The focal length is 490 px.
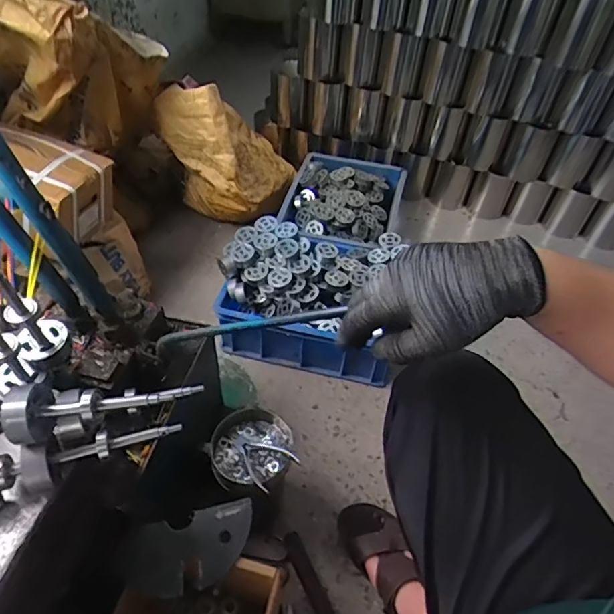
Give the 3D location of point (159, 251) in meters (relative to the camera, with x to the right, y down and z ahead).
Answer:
(-0.419, -0.159, 1.382)

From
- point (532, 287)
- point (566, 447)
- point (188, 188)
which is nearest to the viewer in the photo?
point (532, 287)

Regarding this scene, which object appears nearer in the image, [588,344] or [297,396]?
[588,344]

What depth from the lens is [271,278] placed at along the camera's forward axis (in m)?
1.061

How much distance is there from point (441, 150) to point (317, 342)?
0.957 m

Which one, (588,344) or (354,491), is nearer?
(588,344)

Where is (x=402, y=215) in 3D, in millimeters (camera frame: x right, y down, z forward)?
(306, -293, 1548)

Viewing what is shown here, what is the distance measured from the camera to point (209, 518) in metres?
0.682

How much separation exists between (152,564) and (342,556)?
14.59 inches

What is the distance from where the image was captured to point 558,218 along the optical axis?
152.7 cm

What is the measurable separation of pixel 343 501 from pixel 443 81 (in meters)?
1.067

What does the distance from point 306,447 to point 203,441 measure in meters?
0.223

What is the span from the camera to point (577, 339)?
0.394 m

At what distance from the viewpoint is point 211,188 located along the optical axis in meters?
1.330

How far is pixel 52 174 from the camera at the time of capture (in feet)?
3.129

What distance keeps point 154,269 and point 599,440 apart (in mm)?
1146

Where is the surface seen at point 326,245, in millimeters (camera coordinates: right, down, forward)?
(46, -145, 1139)

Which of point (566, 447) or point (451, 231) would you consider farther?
point (451, 231)

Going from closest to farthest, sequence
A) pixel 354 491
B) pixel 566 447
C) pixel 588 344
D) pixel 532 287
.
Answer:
pixel 532 287 → pixel 588 344 → pixel 354 491 → pixel 566 447

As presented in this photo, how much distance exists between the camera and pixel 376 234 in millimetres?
1303

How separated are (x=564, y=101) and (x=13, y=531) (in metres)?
1.734

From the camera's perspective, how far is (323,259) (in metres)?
1.109

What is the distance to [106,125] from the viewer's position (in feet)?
3.772
